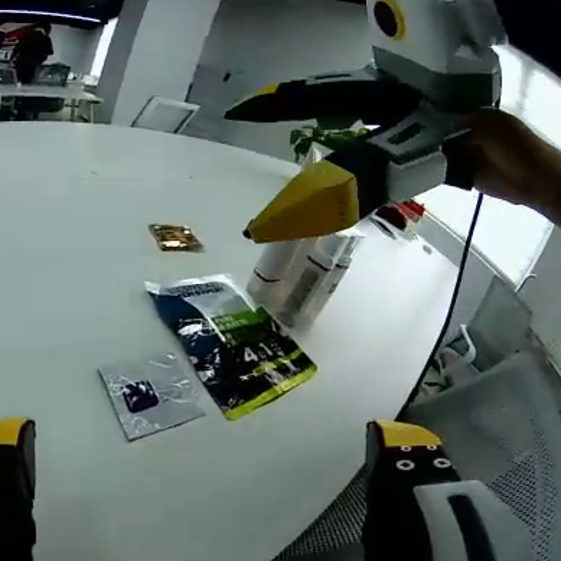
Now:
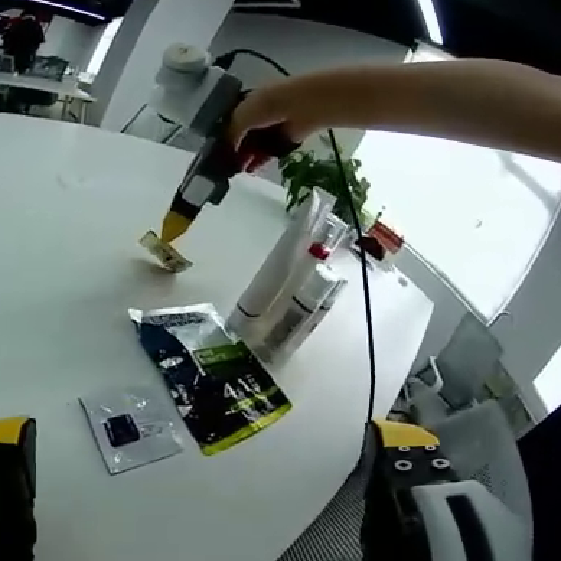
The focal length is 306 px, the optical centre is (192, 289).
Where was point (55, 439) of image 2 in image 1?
[72, 409]
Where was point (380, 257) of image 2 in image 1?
[402, 226]
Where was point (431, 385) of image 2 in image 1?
[464, 355]
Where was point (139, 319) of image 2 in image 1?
[155, 291]
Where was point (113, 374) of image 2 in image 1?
[131, 344]
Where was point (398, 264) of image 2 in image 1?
[421, 233]
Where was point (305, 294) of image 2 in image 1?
[319, 253]
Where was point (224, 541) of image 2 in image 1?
[249, 509]
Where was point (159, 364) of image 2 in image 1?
[177, 331]
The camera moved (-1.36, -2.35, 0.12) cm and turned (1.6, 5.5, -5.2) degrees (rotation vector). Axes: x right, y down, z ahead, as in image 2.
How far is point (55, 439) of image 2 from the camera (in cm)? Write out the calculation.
Match in image 1: (72, 409)
Lens distortion: too large to triangulate
Depth by eye ~ 17.4 cm
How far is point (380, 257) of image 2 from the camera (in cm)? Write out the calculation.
Match in image 1: (402, 226)
Lens distortion: too large to triangulate
Depth by eye ~ 138.9 cm
